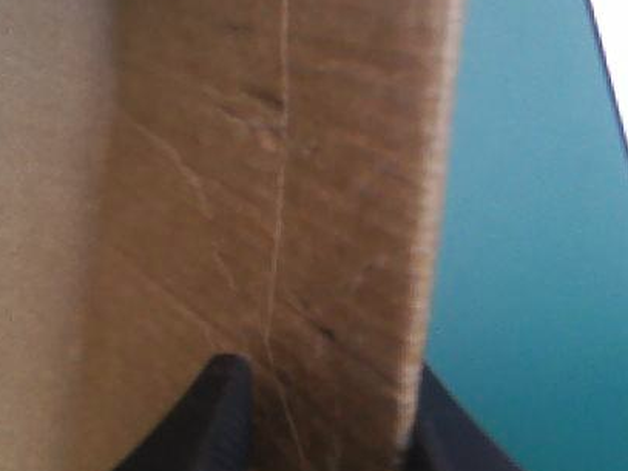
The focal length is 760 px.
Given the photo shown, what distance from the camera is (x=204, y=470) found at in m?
0.086

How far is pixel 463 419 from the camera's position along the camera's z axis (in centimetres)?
9.9

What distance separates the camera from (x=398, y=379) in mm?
106

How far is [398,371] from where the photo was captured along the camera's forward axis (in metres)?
0.104

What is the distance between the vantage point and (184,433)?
0.305 feet

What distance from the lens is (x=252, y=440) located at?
12.8 centimetres

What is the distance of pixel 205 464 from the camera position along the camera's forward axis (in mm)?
87

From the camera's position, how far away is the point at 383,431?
106mm
